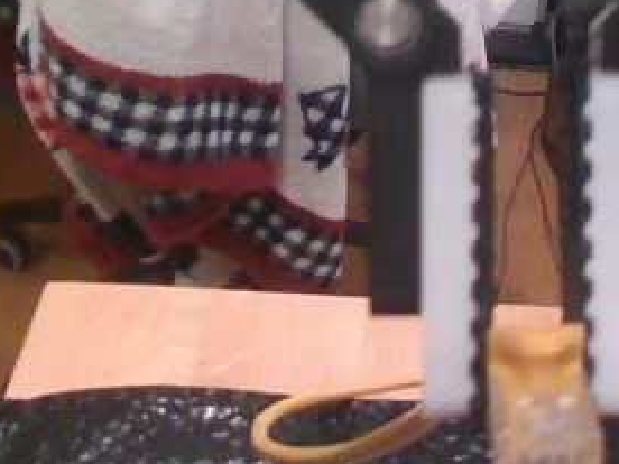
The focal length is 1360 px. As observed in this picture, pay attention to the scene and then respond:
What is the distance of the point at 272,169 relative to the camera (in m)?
1.24

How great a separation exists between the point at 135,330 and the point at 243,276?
2.215ft

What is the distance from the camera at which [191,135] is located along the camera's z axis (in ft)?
3.83

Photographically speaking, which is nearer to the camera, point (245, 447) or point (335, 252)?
point (245, 447)

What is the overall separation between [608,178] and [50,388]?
57.9cm

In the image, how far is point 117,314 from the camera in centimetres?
74.7

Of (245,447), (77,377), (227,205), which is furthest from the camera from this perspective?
(227,205)

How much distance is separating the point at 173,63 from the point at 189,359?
45.1 cm

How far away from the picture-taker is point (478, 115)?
0.15 metres

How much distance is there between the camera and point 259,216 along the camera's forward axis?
1.30 meters

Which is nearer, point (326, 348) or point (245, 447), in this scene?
point (245, 447)

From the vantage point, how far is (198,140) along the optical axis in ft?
3.85

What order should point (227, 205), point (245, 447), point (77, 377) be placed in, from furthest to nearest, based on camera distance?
point (227, 205) > point (77, 377) > point (245, 447)

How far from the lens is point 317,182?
1294 mm

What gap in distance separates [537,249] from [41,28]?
1.09 meters

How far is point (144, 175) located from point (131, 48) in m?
0.12

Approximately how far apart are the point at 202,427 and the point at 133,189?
0.72m

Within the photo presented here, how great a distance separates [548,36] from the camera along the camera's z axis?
2.39 meters

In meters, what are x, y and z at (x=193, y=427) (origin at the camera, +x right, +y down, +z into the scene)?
(-0.046, 0.079, 0.564)

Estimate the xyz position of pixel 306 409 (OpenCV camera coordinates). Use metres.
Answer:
(-0.001, 0.074, 0.575)

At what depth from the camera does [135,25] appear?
1099 mm

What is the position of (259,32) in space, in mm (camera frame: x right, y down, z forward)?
(-41, -165, 1141)
